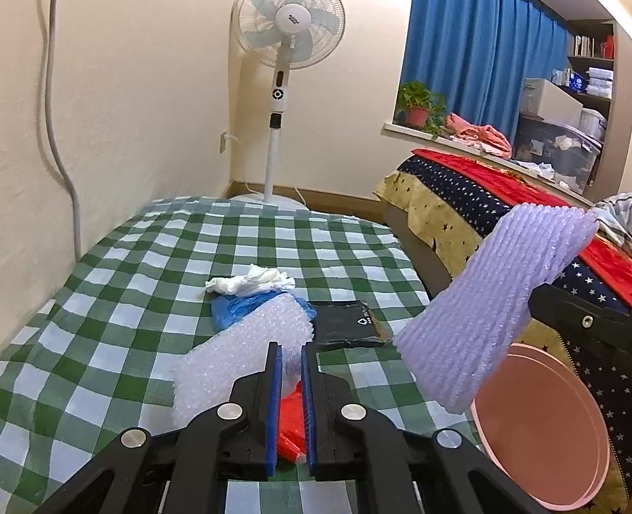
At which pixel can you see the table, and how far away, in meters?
(40, 348), 0.183m
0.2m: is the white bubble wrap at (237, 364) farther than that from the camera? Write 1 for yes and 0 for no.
0
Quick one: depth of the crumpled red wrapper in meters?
Approx. 0.190m.
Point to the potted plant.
(419, 106)
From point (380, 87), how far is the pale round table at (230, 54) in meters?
I don't see any pale round table in this image.
